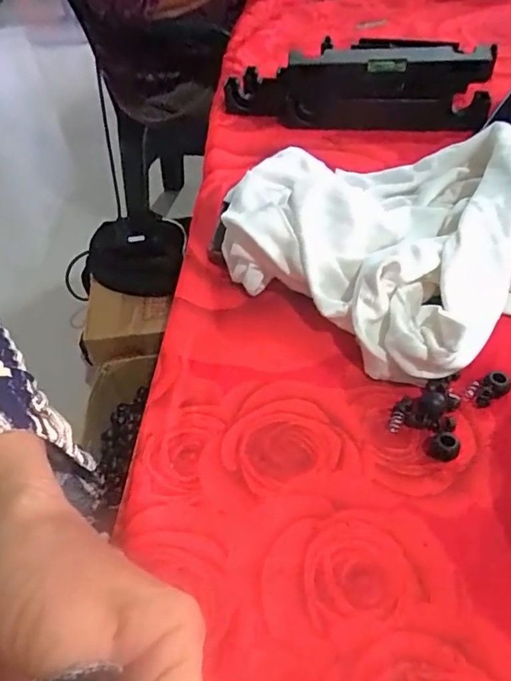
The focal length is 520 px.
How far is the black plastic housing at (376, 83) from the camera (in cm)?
54.1
